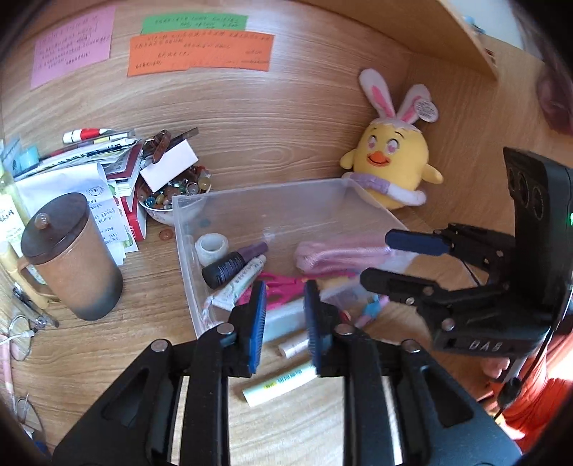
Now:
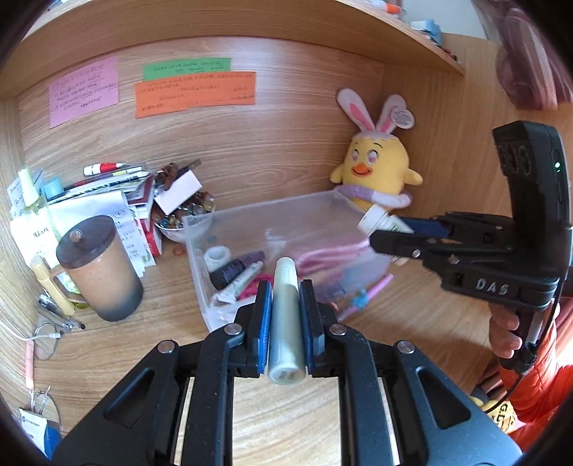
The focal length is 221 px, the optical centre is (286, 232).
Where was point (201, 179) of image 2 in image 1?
[197, 150]
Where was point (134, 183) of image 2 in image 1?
[116, 153]
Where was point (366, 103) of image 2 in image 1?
[390, 88]
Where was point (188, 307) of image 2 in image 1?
[175, 306]
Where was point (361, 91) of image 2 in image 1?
[385, 75]
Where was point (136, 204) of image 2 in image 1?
[117, 179]
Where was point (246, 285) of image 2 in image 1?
[246, 287]
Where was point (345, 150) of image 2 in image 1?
[360, 135]
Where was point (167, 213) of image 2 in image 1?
[154, 190]
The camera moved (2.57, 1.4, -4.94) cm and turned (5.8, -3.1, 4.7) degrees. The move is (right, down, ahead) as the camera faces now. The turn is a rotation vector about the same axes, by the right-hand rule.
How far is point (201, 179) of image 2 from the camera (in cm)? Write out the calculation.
Same point in image 1: (197, 150)
Lens distortion: too large to triangulate
Depth by eye: about 37.8 cm
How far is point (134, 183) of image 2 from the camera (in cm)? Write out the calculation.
Same point in image 1: (116, 153)
Lens distortion: too large to triangulate
Depth by eye: about 22.4 cm
